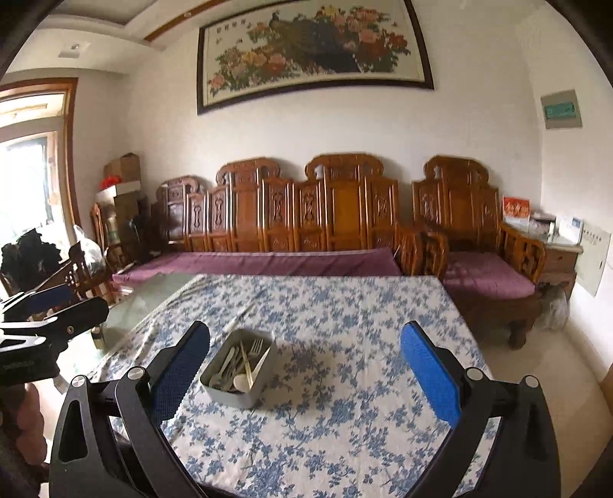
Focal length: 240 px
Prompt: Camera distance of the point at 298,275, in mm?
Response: About 1226 millimetres.

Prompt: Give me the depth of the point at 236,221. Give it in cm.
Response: About 167.8 centimetres.

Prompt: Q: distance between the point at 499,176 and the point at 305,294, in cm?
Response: 164.8 centimetres

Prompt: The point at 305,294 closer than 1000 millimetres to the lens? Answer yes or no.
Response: Yes

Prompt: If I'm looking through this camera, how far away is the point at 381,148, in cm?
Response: The point at 381,148 sits about 139.0 centimetres away.

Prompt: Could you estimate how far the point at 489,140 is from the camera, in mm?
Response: Looks like 1154 millimetres.

